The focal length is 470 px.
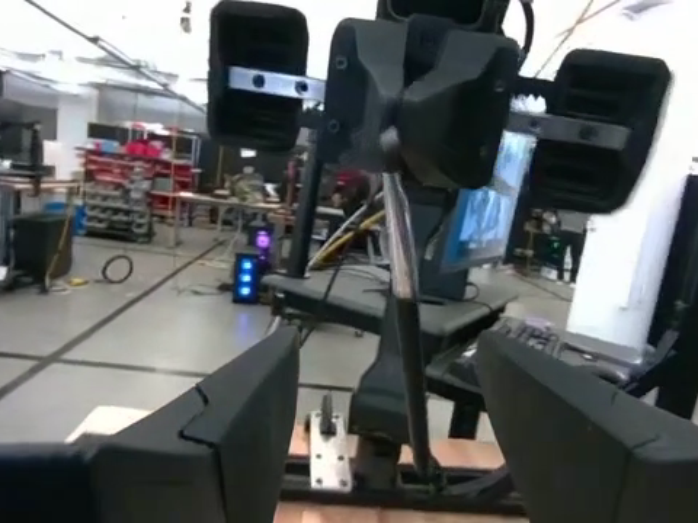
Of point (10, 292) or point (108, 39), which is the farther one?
point (108, 39)

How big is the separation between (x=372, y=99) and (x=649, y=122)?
11.3 centimetres

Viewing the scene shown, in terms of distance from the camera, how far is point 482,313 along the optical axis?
1.062m

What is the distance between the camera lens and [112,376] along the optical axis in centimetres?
252.9

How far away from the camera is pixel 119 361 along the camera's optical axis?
8.960 feet

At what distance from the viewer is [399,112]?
0.133m

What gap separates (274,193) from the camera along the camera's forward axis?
211.36 inches

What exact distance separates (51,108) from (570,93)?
582.9cm

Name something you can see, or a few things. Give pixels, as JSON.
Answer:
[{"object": "thin brush", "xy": [404, 320]}]

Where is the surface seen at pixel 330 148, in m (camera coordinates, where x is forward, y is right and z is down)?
(0.198, -0.008, -0.047)

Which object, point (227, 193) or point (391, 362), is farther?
point (227, 193)

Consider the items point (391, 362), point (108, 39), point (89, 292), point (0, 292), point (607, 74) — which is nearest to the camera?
point (607, 74)

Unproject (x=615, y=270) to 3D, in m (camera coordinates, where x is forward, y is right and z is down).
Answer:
(3.653, 2.078, 0.074)

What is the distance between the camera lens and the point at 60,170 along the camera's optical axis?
4.948 meters

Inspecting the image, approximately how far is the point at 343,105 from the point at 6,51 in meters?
5.911

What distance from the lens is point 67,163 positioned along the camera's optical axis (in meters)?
4.968

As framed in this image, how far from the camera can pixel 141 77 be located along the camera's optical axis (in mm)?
5021

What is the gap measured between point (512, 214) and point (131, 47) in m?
4.971
